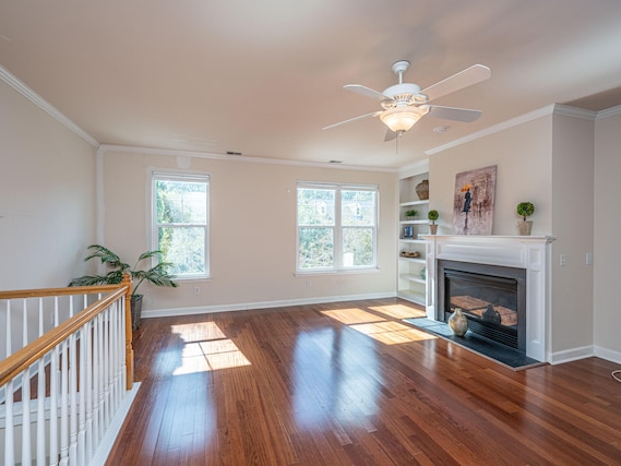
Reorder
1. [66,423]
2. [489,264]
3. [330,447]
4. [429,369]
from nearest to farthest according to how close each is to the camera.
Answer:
[66,423] → [330,447] → [429,369] → [489,264]

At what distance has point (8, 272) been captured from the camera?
2.39 m

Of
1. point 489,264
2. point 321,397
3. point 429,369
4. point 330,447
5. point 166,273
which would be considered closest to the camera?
point 330,447

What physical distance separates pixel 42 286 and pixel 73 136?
5.93ft

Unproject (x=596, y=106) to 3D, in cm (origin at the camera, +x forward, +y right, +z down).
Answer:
(310, 284, -126)

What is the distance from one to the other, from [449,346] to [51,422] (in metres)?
3.57

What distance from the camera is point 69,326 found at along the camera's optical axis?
1.38 meters

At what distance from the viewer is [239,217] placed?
16.2ft

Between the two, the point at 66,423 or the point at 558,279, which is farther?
the point at 558,279

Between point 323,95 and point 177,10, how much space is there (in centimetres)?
135

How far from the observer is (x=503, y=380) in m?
2.76

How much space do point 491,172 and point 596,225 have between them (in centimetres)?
114

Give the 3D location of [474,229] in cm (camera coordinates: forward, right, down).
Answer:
(387, 206, -4)

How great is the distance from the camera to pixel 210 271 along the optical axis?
15.7ft

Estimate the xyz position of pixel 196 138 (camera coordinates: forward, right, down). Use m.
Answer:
(3.94, -1.52, -1.26)

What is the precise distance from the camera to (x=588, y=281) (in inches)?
130

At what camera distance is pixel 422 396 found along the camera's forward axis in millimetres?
2472

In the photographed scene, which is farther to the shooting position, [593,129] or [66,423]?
[593,129]

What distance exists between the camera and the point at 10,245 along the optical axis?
95.2 inches

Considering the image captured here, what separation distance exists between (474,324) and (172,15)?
4391 millimetres

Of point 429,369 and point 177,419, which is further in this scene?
point 429,369

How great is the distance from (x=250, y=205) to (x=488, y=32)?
383 centimetres

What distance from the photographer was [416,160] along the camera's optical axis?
536 centimetres
